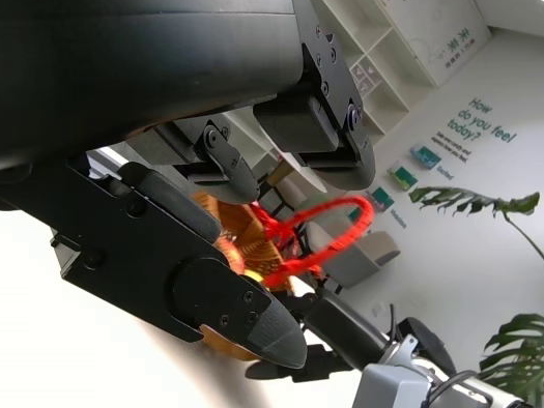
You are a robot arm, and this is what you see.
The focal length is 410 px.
distance camera point [196, 261]
Give it in m. A rough figure will do. Tell me briefly.
=> It's about 0.1 m away.
what depth is point [493, 125] at
Give it in m. A rough figure will do. Tell me briefly.
=> That's 3.2 m.
What is the true 3D distance from point [196, 261] to point [173, 367] in m? A rough figure will do. Tell me briefly.
=> Looks like 0.3 m.
Say which is nearer to the lens: point [1, 400] or point [496, 228]. Tell me briefly.
=> Point [1, 400], I think.
Point [419, 167] farther than point [173, 367] by in m? A rough figure will do. Tell me briefly.
=> About 3.2 m.
